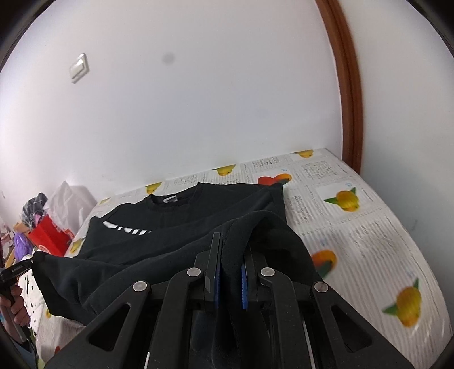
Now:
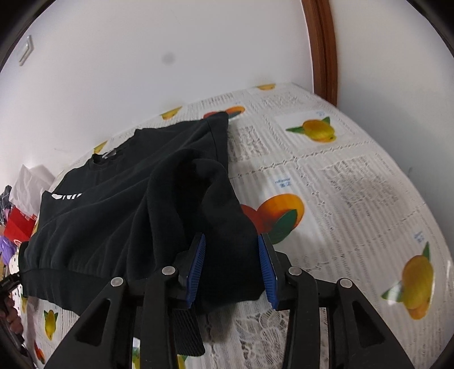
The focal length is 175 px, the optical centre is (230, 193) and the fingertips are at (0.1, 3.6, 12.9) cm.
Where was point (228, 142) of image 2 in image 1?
[284, 209]
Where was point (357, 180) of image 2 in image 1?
[370, 239]
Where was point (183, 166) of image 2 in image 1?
[258, 230]
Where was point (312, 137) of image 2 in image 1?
[342, 207]
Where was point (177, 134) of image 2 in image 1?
[243, 197]
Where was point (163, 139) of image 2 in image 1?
[228, 198]
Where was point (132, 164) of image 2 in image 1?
[200, 216]
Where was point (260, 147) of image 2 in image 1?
[307, 215]
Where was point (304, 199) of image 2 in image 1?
[336, 253]
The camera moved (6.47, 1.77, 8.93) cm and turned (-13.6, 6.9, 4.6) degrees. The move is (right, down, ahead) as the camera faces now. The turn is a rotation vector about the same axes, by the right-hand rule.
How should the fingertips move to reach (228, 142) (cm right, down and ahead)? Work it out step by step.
Match in image 1: (284, 209)
Lens distortion: too large to triangulate
Depth by eye ≈ 24.8 cm
Right of the camera ≈ -0.2 cm
Down from the camera ≈ -7.5 cm
Offset = (right, down, depth) - fingertips = (-0.2, -7.5, 24.8) - (0.1, 3.6, 12.9) = (-0.3, -11.1, 11.9) cm
Is that point where the fingertips would close? no
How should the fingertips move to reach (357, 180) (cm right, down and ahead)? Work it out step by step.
Match in image 1: (370, 239)
Lens distortion: too large to triangulate
Depth by eye ≈ 15.8 cm
Right of the camera ≈ 14.3 cm
Down from the camera ≈ -1.4 cm
Offset = (right, down, depth) - fingertips = (14.3, -1.4, 15.8) - (0.1, 3.6, 12.9) = (14.2, -5.0, 2.9) cm
Is that point where the fingertips would close? no
